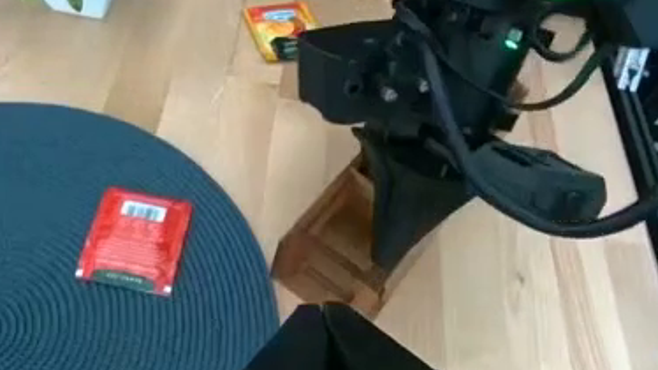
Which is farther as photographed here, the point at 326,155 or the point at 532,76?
the point at 532,76

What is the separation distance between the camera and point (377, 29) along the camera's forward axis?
0.278 m

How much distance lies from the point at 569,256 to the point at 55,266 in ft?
1.285

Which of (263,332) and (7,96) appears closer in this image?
(263,332)

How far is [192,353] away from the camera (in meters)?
0.355

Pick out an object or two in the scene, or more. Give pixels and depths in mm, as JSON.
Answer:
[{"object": "orange-yellow packet", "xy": [278, 27], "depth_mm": 559}]

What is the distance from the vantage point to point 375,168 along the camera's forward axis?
1.063 feet

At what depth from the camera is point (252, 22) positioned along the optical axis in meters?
0.557

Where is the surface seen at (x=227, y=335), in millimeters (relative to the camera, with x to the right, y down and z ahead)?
(-68, 100, 368)

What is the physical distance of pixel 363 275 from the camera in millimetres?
357

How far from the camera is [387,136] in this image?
12.10 inches

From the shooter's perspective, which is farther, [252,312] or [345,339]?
[252,312]

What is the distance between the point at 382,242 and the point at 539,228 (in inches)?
4.26

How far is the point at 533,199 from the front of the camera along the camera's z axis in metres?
0.244

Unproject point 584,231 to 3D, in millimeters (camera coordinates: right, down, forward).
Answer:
(105, 20, 245)

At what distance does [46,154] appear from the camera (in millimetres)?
419

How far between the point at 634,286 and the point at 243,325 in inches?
12.31

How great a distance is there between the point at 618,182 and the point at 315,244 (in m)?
0.321
